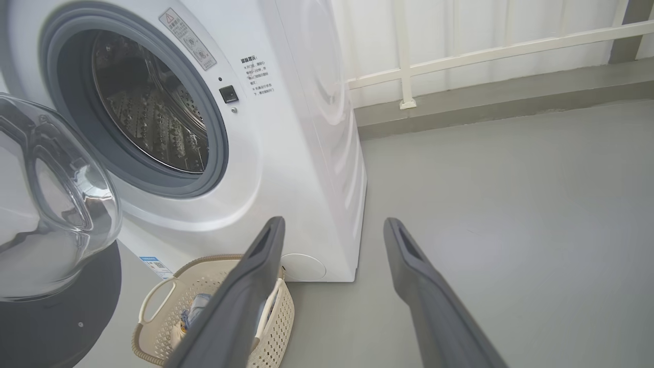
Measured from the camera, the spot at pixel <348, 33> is 112.5 cm away.
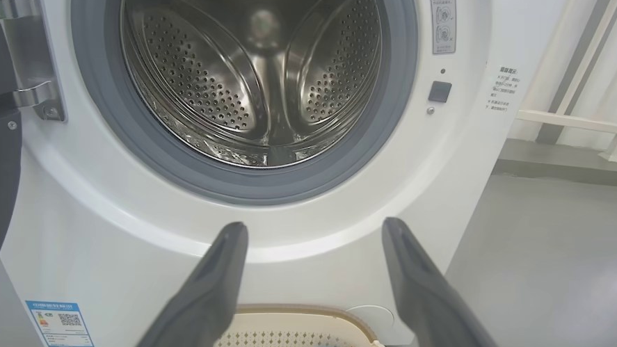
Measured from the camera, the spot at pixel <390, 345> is 58.8 cm away.
